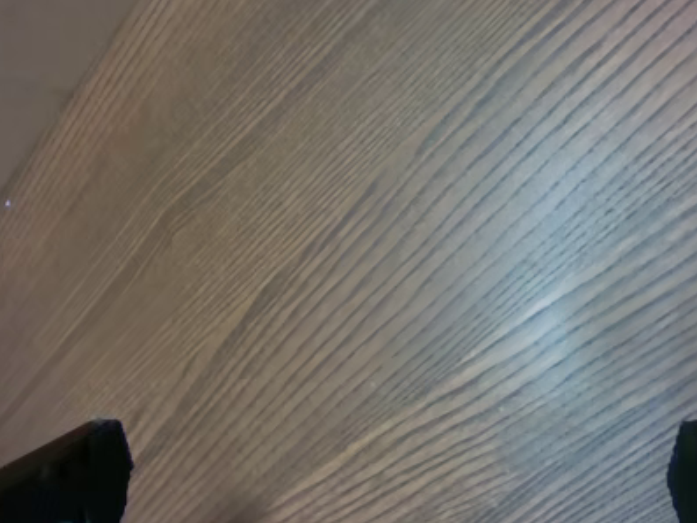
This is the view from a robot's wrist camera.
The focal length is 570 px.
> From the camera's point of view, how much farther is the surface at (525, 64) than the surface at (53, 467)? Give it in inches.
Approx. 9 inches
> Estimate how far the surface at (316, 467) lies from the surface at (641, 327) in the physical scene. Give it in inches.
Approx. 9 inches
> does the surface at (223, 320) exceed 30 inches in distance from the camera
No
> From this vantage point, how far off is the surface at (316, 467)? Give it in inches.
Approx. 15 inches
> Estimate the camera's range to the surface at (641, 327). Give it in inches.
Approx. 11 inches
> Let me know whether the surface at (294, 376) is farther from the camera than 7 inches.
Yes
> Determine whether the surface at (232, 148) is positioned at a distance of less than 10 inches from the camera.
No
